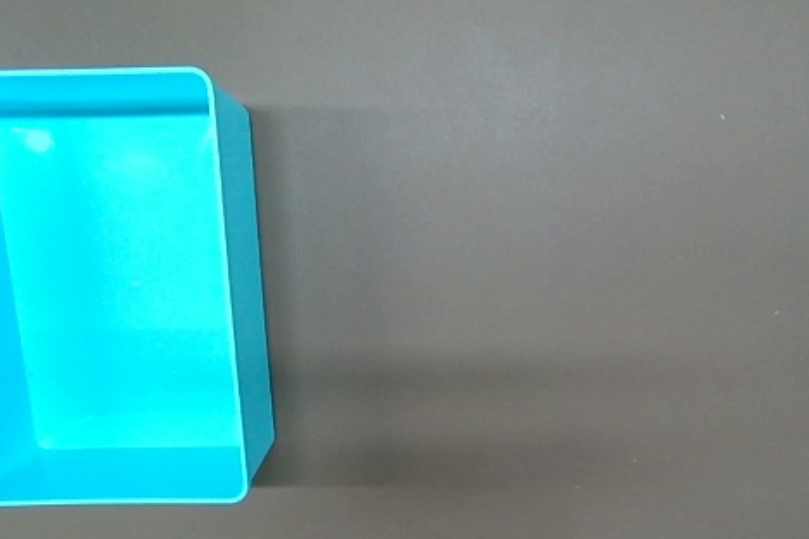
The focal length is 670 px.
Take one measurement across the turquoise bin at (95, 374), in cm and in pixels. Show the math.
Actual size ≈ 32.8 cm
Opposite edges: (89, 70), (96, 504)
Size in pixels = sqrt((96 - 89)^2 + (504 - 70)^2) = 434 px
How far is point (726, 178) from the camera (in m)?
0.567
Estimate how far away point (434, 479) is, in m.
0.623
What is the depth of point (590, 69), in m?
0.550
